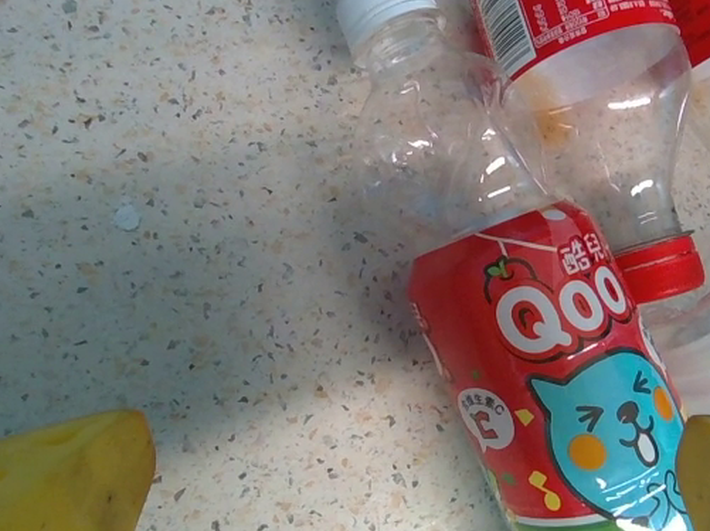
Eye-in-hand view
left or right from the gripper to the red cap:
Right.
forward end effector travel left to the red cap:
8.2 cm.
forward distance from fingertips along the gripper's axis to the bottle at 549,363:
4.0 cm.
lateral gap from the jaws to the bottle at 549,363:
Right 3.3 cm.
